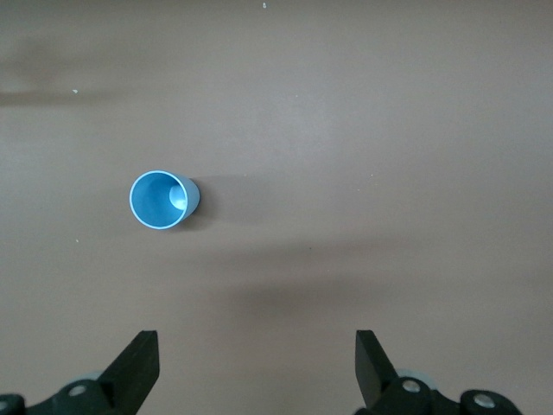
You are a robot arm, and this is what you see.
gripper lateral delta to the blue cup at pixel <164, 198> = Left by 6.7 in
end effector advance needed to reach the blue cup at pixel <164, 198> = 14.5 in
